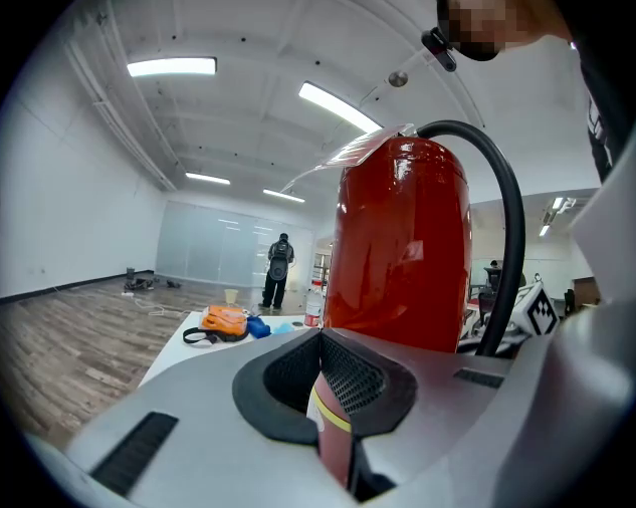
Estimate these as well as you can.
distance from camera to the spot at (x=234, y=262) ... 14 ft
farther from camera (the spot at (x=320, y=344) vs the spot at (x=233, y=180)) ... the spot at (x=233, y=180)
farther from camera (the spot at (x=268, y=203) vs the spot at (x=276, y=313)) ... the spot at (x=268, y=203)
the spot at (x=233, y=180) to the spot at (x=234, y=262) straight line ... 9 ft
the spot at (x=268, y=203) ↔ the spot at (x=424, y=170) distance ... 18 ft
spatial distance the spot at (x=382, y=251) to the spot at (x=276, y=313) ... 10 ft
